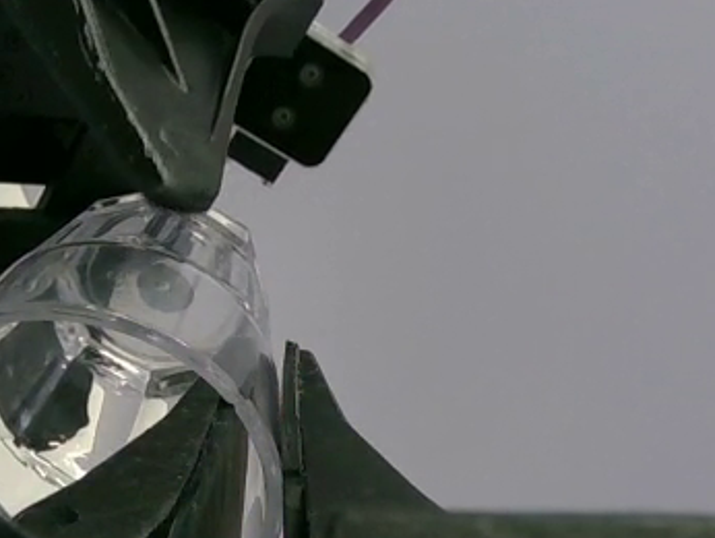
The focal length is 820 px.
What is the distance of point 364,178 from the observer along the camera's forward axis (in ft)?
2.147

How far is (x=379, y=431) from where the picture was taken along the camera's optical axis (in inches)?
24.49

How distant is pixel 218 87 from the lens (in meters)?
0.172

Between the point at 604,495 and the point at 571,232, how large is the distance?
7.01 inches

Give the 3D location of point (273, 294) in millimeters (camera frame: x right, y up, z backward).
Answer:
(-70, -21, -676)

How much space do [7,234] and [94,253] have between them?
92 mm

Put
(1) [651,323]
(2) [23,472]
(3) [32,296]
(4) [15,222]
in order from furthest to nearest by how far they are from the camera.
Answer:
(1) [651,323] → (4) [15,222] → (2) [23,472] → (3) [32,296]

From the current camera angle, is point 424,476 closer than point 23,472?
No

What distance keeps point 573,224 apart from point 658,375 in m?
0.116

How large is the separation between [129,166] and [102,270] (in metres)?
0.022

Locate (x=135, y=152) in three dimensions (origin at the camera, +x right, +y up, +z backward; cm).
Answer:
(-3.8, 2.0, -13.7)

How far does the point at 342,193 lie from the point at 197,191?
1.727 feet

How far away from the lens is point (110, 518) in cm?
7.3

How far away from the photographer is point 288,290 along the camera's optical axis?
671 millimetres

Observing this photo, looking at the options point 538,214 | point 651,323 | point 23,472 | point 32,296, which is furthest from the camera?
point 538,214

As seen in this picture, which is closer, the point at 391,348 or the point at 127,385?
the point at 127,385

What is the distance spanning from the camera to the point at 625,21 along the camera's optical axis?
1.911 feet

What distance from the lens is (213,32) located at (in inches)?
7.72

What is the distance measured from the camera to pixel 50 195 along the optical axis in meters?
0.231

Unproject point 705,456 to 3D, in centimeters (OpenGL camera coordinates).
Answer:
(21.8, -11.8, -52.8)

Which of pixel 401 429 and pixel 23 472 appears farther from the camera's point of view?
pixel 401 429

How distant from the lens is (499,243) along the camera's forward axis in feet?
1.974
